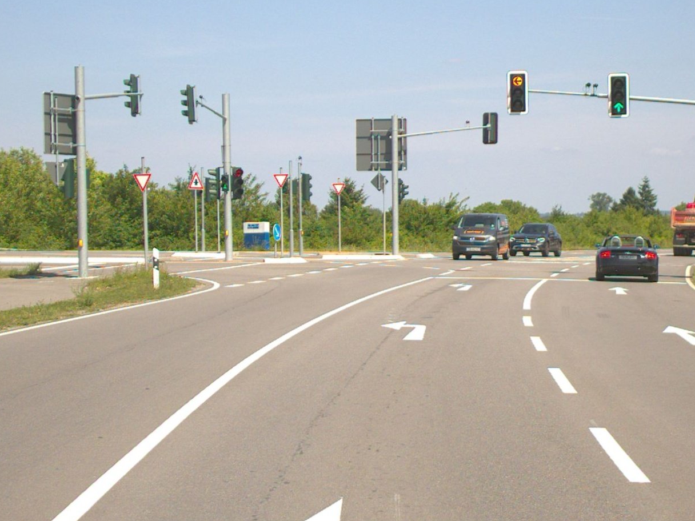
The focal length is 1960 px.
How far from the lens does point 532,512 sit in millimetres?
10362

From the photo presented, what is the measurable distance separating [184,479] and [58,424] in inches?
131

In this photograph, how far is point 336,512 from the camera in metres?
10.3

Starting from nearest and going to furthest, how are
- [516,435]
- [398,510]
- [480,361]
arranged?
[398,510], [516,435], [480,361]

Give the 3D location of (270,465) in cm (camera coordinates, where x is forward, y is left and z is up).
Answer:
(1223, 48, -127)

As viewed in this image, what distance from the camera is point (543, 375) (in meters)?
19.8

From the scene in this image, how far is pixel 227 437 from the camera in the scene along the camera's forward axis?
13942 mm

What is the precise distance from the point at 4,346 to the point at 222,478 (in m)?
12.6

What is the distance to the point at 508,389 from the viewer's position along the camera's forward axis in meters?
18.0

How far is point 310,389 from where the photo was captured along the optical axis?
703 inches

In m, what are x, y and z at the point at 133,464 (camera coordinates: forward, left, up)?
(12.29, 1.34, -1.27)

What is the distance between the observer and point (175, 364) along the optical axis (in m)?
20.7

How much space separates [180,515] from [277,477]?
1.59m

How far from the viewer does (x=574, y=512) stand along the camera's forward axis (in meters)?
10.4

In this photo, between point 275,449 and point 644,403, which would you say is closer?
point 275,449

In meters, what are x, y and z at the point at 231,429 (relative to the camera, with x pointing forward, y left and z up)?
(14.34, 0.85, -1.23)

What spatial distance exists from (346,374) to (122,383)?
2.38m

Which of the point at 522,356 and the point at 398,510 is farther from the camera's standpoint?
the point at 522,356

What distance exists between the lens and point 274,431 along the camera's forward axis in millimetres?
14319

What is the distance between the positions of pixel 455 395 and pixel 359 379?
203 centimetres

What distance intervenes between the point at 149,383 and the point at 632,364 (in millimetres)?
5886

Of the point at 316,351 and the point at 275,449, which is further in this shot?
the point at 316,351

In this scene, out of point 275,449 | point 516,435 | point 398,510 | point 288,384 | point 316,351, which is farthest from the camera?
point 316,351
